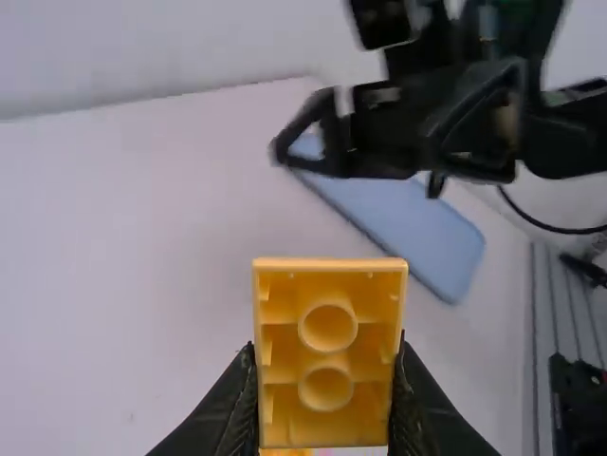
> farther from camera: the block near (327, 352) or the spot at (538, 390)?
The spot at (538, 390) is further away.
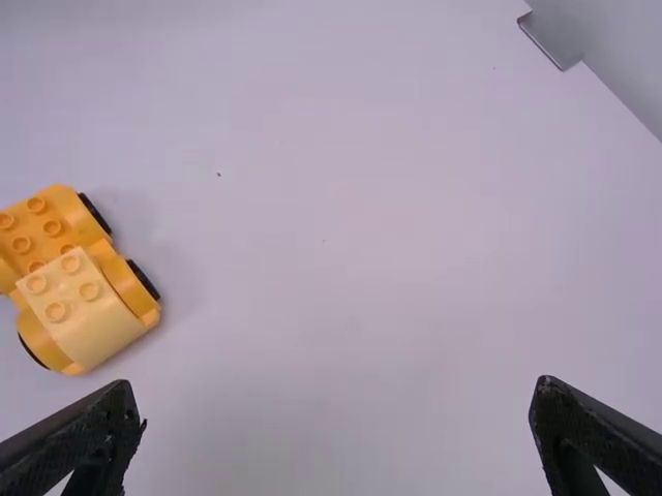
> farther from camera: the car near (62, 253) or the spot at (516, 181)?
The spot at (516, 181) is further away.
